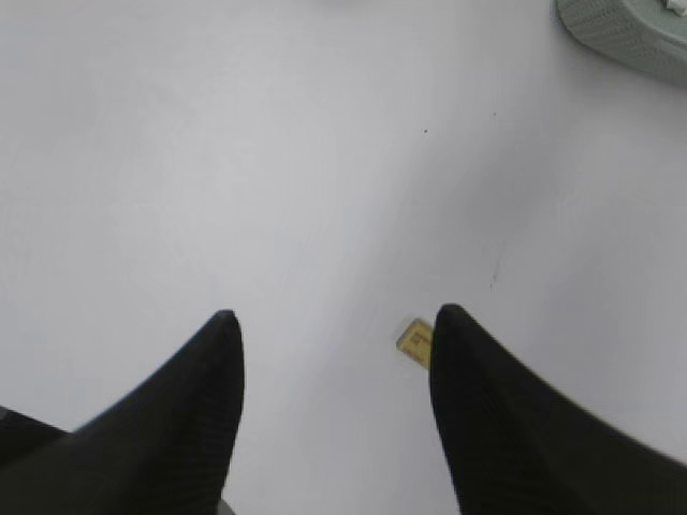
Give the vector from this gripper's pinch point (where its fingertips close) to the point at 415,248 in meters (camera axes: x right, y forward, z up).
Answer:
(0.045, 0.207, 0.019)

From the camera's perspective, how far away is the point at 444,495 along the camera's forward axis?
0.36 meters

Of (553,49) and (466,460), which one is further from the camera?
(553,49)

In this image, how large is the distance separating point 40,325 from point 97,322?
0.04 meters

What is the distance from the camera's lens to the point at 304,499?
358mm

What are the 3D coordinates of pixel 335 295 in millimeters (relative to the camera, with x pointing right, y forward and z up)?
(-7, 333, -37)

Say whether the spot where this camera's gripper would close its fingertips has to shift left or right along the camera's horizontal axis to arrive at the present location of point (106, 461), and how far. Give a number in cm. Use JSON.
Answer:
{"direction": "left", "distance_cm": 2.8}

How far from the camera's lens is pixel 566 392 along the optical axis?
0.35 metres

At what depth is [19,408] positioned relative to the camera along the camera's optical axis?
13.56 inches

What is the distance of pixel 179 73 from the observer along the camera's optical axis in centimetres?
30.7

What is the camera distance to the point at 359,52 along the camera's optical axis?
30.6 cm

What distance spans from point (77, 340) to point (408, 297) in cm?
21.1

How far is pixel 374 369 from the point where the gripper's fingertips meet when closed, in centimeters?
23.0

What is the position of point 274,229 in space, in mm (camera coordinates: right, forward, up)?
(-44, 324, 5)

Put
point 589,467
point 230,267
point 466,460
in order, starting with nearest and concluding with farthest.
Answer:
point 589,467, point 466,460, point 230,267

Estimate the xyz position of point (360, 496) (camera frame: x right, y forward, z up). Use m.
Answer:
(0.010, 0.358, -0.174)

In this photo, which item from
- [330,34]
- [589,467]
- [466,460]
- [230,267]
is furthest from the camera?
[230,267]

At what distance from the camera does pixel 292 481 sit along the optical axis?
356 mm

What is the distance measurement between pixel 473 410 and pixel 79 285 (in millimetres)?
302

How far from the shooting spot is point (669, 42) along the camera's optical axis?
0.24m

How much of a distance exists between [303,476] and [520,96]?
11.03 inches

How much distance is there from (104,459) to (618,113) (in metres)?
0.33

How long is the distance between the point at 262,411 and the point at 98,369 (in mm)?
108

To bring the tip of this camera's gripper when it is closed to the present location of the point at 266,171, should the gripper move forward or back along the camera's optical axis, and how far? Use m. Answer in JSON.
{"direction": "forward", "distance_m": 0.197}

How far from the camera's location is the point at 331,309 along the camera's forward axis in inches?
13.16

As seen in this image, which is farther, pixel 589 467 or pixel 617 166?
pixel 617 166
